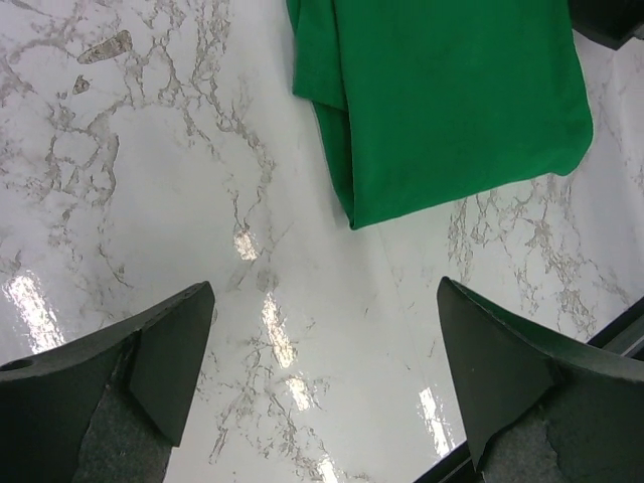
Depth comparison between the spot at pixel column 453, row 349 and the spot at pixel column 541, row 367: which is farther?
the spot at pixel column 453, row 349

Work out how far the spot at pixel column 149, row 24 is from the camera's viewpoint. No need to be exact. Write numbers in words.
one hundred eighty-eight millimetres

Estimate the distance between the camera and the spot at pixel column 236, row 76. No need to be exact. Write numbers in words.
two hundred eight millimetres

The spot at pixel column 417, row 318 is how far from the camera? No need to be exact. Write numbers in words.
two hundred sixty-four millimetres

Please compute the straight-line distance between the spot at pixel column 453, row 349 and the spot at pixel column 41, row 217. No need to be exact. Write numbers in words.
one hundred seventy-seven millimetres

